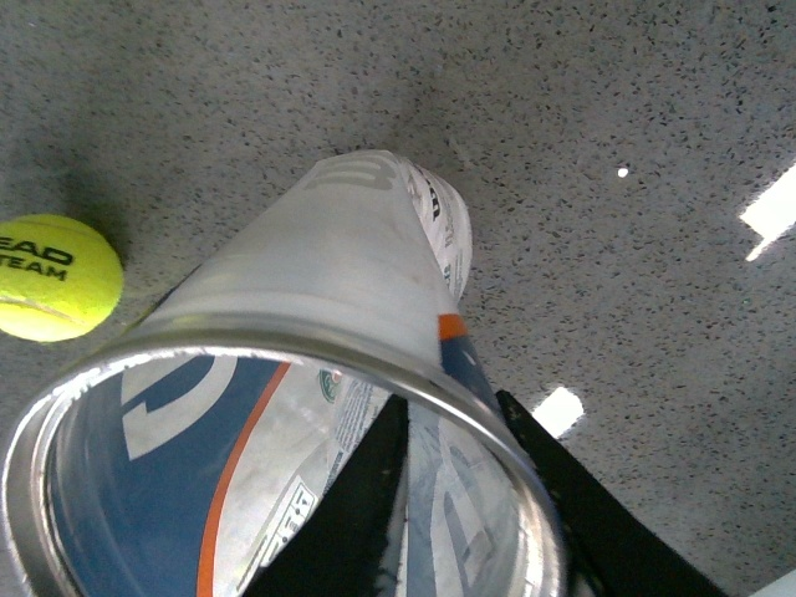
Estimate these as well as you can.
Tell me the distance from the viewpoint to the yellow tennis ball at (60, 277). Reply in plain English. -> I'd say 0.240 m.
